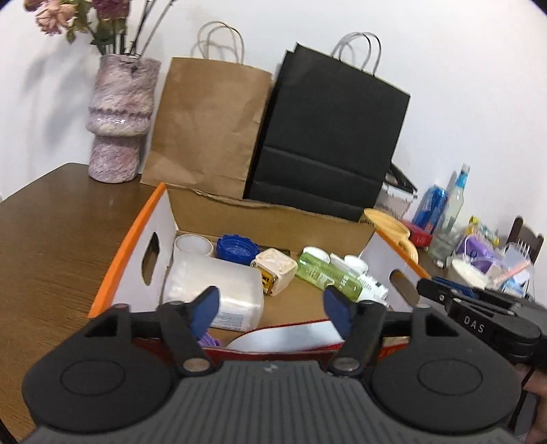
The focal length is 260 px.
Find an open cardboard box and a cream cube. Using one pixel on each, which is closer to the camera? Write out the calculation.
Open cardboard box: at (150, 219), depth ≈ 22.8 cm
Cream cube: at (275, 270), depth ≈ 27.1 cm
Depths: 22.8 < 27.1
Closer to the camera: open cardboard box
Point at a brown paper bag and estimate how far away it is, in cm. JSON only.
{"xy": [209, 130], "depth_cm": 43.5}
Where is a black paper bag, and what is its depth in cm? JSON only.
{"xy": [328, 137], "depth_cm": 43.1}
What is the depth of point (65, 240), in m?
0.239
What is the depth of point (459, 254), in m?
0.506
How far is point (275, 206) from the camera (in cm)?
34.0
